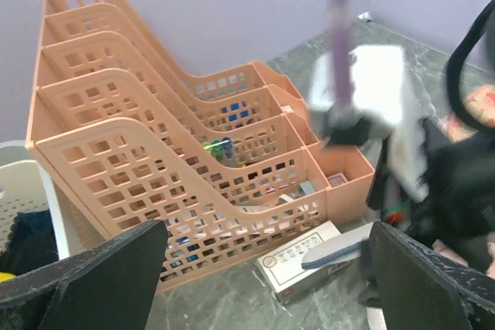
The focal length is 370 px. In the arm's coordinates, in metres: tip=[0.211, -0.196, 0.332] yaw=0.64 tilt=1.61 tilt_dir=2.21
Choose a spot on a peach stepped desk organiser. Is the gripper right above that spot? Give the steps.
Peach stepped desk organiser: at (86, 8)
Spot straight below the gripper: below the image
Error right in the image ≈ -0.237 m
Error up in the image ≈ 0.363 m
Image right, in the arm's axes = (cos(yaw), sin(yaw)) = (cos(0.64), sin(0.64)) = (0.802, 0.597)
Image up, in the arm's axes = (-sin(yaw), cos(yaw)) = (-0.597, 0.802)
Move = error right · image right + error up · image up = -0.237 · (0.802, 0.597) + 0.363 · (-0.597, 0.802) = (-0.407, 0.150) m
New position = tip + move = (0.211, -0.196) + (-0.407, 0.150) = (-0.196, -0.046) m
Length of the move = √((-0.407)² + 0.150²) = 0.434 m
Lined up (within 0.02 m)? 0.434 ≥ 0.02, so no
